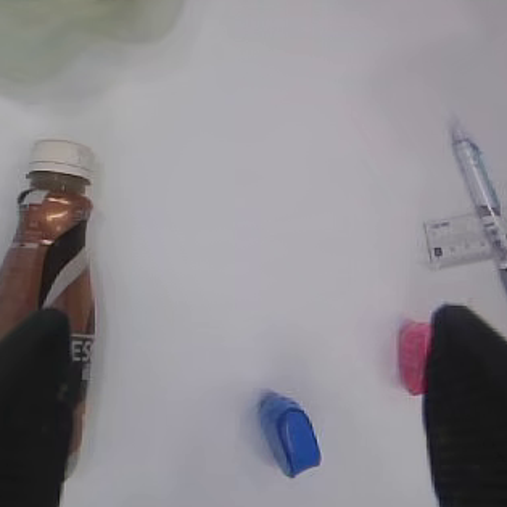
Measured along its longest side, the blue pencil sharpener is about 4.7 cm.
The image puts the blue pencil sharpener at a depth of 41.1 cm.
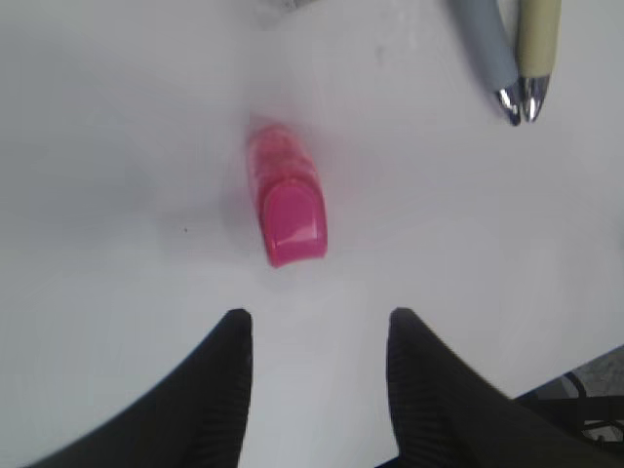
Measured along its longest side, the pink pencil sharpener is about 4.4 cm.
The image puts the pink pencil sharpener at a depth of 12.9 cm.
